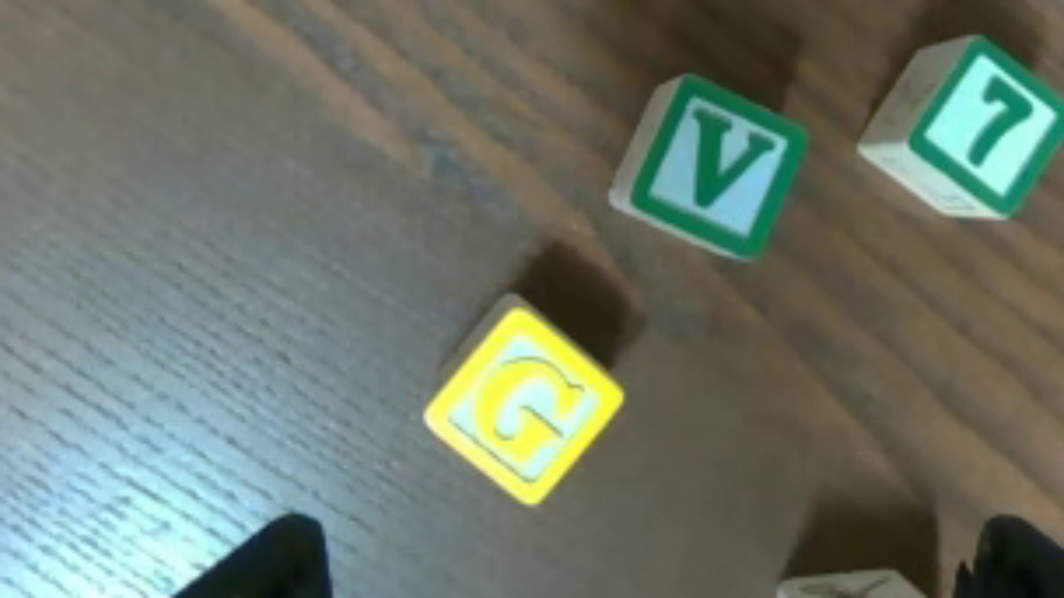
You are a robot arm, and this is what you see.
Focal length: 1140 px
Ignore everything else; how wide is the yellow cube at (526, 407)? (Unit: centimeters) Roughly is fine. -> The yellow cube at (526, 407): about 3 cm.
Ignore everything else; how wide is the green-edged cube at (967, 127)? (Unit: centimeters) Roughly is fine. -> The green-edged cube at (967, 127): about 4 cm.
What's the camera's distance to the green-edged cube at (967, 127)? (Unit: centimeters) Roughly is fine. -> Roughly 24 cm.
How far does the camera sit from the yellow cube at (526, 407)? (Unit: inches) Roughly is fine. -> Looks like 9 in.
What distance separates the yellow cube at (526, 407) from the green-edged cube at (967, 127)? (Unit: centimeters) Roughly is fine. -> About 11 cm.
